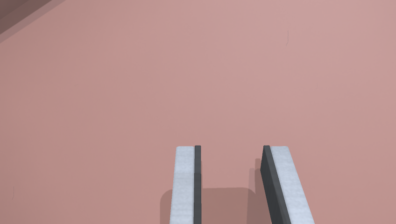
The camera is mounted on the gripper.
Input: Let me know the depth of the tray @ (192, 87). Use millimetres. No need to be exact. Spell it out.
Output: One hundred twenty-four millimetres
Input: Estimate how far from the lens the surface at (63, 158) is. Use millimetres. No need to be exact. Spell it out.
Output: One hundred thirty-four millimetres
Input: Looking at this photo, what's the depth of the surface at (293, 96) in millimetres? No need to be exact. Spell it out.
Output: One hundred eighteen millimetres
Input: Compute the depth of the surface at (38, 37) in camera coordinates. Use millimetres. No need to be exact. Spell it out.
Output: One hundred thirty-six millimetres
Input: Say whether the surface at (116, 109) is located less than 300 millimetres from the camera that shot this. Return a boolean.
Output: True
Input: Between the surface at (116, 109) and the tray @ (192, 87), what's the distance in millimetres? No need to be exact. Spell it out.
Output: Thirty-two millimetres
